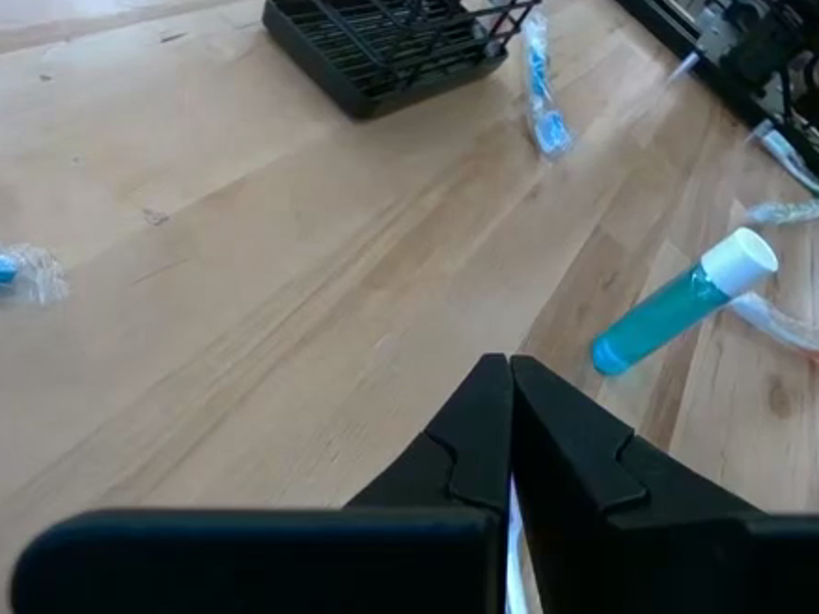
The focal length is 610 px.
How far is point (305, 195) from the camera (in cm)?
23.2
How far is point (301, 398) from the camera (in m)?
0.188
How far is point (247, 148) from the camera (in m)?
0.230
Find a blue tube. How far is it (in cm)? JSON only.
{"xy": [691, 297], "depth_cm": 24.9}
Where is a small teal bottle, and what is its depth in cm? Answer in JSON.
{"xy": [739, 262], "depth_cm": 23.9}
